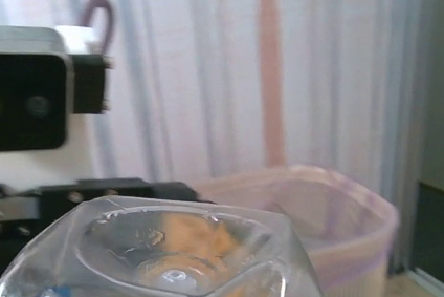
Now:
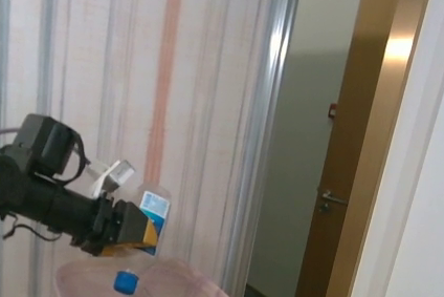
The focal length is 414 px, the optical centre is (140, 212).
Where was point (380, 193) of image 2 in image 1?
out of view
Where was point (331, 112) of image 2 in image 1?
out of view
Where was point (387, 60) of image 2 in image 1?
out of view
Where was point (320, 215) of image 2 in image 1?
out of view
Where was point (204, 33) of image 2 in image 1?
out of view
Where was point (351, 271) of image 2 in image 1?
out of view
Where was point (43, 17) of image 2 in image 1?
out of view
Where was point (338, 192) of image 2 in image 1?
out of view
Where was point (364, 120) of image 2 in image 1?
out of view
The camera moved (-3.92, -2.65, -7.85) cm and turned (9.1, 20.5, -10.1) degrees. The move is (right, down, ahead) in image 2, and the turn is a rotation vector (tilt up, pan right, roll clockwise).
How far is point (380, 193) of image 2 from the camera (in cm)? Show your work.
Match in image 1: out of view, so can't triangulate
Depth by eye ≈ 74.8 cm
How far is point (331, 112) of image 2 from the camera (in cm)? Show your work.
Match in image 1: out of view, so can't triangulate
Depth by eye ≈ 252.9 cm
